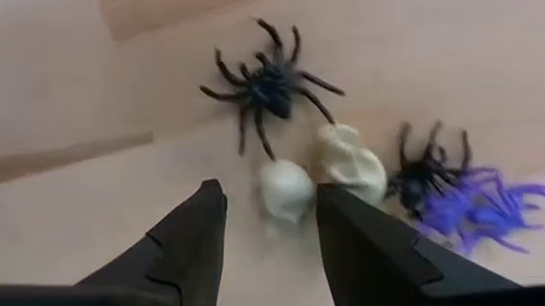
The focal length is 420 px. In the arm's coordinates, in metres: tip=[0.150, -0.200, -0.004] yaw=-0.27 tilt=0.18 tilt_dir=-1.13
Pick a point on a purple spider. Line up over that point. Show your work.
Purple spider: at (486, 207)
Spot straight below the gripper: (273, 196)
Gap right in the image ~ 0.069 m
Gap up in the image ~ -0.014 m
Image right, in the arm's axes = (cos(yaw), sin(yaw)) = (cos(-0.27), sin(-0.27)) = (0.964, -0.267)
Image up, in the arm's axes = (-sin(yaw), cos(yaw)) = (0.267, 0.964)
Move = gap right * image right + gap up * image up = 0.069 * (0.964, -0.267) + (-0.014) * (0.267, 0.964) = (0.063, -0.032) m
New position = tip + move = (0.150, -0.200) + (0.063, -0.032) = (0.213, -0.232) m
Distance to move = sqrt(0.063**2 + (-0.032)**2) = 0.071 m
Lined up to begin with (within 0.02 m)? 0.071 >= 0.02, so no
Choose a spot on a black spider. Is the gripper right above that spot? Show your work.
Black spider: at (266, 90)
Spot straight below the gripper: (273, 196)
Gap right in the image ~ -0.003 m
Gap up in the image ~ 0.029 m
Image right, in the arm's axes = (cos(yaw), sin(yaw)) = (cos(-0.27), sin(-0.27)) = (0.964, -0.267)
Image up, in the arm's axes = (-sin(yaw), cos(yaw)) = (0.267, 0.964)
Move = gap right * image right + gap up * image up = -0.003 * (0.964, -0.267) + 0.029 * (0.267, 0.964) = (0.005, 0.029) m
New position = tip + move = (0.150, -0.200) + (0.005, 0.029) = (0.155, -0.171) m
Distance to move = sqrt(0.005**2 + 0.029**2) = 0.029 m
Lined up (within 0.02 m)? 0.029 >= 0.02, so no
